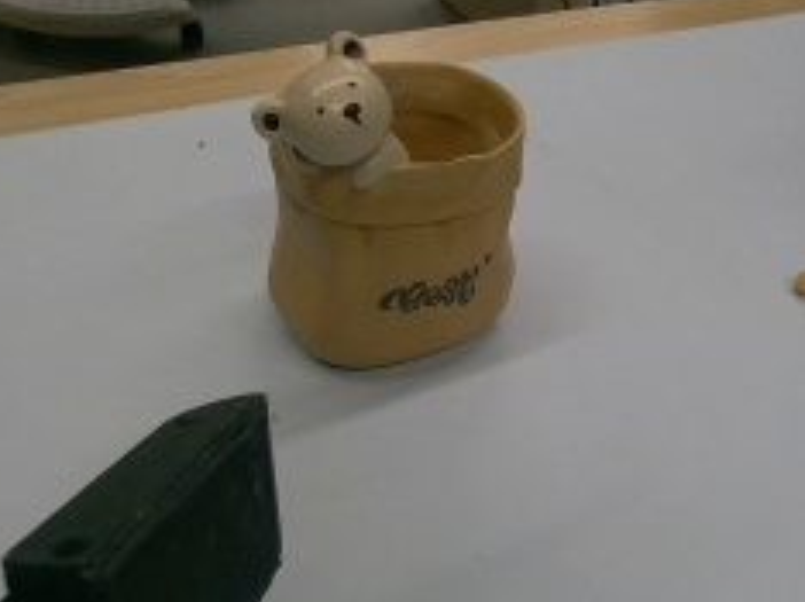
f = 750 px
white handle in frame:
No
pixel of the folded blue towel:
Not in frame
